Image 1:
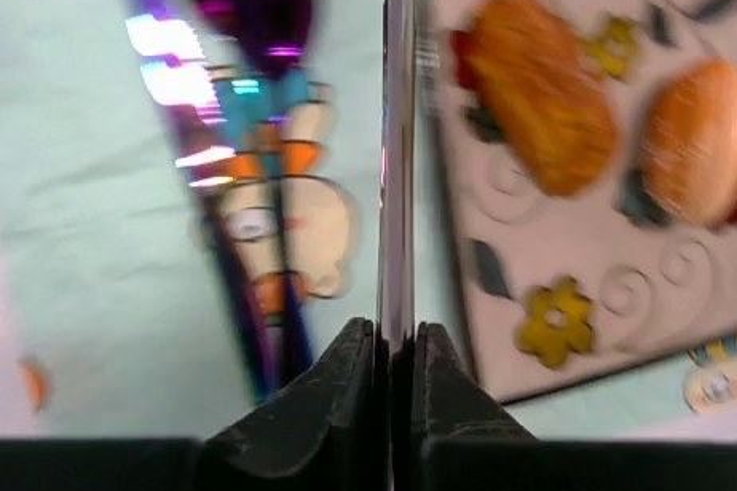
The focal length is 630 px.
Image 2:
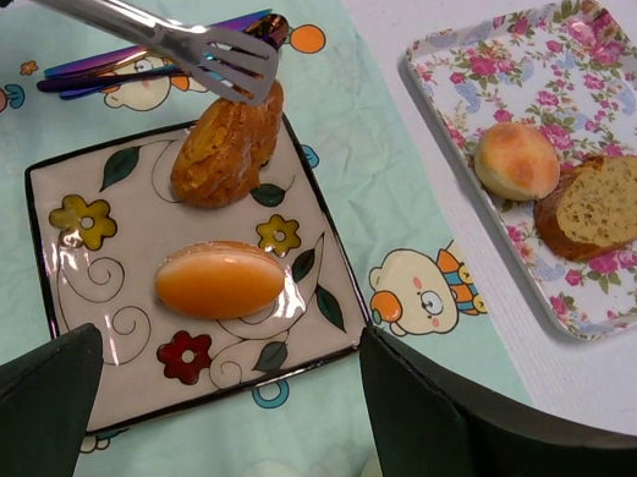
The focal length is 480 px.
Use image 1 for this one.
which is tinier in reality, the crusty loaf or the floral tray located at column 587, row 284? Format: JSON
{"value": "crusty loaf"}
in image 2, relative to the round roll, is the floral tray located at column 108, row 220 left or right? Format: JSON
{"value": "left"}
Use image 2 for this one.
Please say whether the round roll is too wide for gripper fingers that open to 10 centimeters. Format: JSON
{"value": false}
